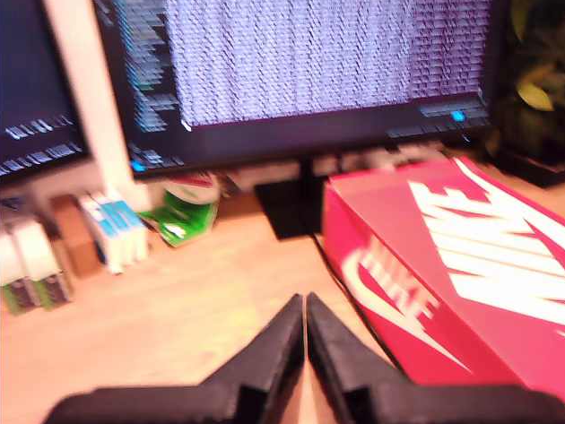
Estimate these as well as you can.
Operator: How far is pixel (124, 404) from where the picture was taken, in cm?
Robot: 6cm
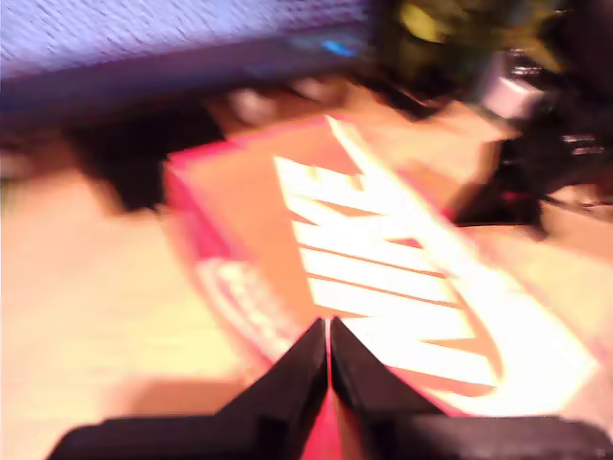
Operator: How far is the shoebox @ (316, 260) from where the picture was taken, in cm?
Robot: 37cm
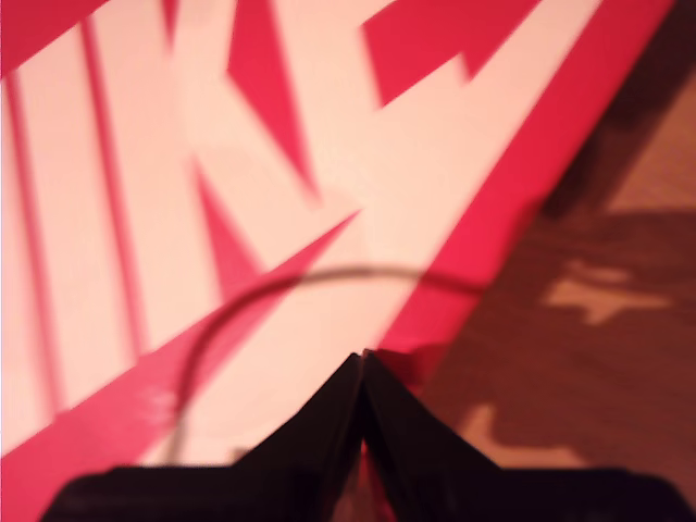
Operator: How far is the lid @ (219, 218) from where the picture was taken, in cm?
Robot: 15cm
